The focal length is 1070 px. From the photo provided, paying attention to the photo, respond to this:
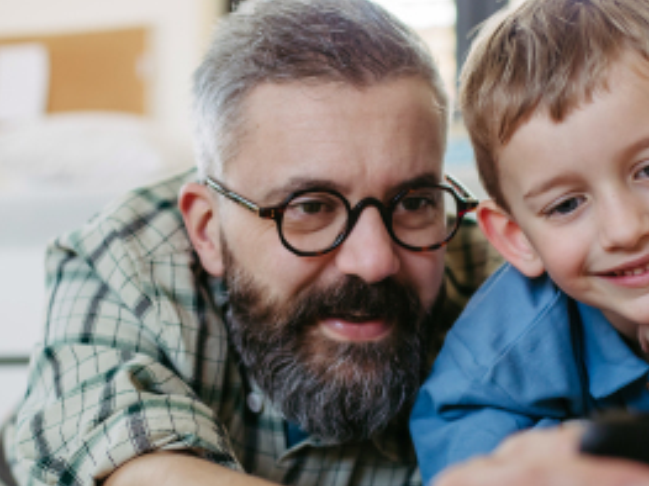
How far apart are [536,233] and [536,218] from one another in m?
0.01

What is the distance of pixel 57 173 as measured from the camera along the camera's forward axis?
9.35 feet

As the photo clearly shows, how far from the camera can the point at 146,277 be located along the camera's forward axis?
40.5 inches

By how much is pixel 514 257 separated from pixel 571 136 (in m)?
0.14

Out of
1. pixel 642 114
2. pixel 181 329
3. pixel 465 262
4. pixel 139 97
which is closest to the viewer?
pixel 642 114

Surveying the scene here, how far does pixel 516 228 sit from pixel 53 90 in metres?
3.44

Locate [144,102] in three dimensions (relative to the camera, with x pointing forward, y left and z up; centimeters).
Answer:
(401, 66, 51)

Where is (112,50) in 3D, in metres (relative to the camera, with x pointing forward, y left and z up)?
(4.07, 0.79, 0.71)

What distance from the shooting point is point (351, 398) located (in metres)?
0.97

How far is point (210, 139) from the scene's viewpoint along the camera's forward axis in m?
1.07

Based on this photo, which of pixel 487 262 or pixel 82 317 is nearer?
pixel 82 317

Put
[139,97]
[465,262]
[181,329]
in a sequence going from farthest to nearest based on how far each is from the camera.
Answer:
[139,97], [465,262], [181,329]

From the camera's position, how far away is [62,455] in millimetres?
846

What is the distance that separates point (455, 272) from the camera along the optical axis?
1253 mm

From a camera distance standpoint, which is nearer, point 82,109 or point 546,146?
point 546,146

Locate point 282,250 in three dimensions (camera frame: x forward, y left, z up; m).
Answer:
(0.97, 0.04, -0.01)

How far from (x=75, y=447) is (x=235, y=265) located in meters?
0.27

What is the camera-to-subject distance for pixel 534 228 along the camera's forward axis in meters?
0.89

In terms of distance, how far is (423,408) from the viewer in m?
0.94

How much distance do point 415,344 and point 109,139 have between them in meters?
2.13

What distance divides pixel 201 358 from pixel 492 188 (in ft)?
1.04

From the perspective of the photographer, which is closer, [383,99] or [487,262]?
[383,99]

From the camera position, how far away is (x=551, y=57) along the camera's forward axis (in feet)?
2.90
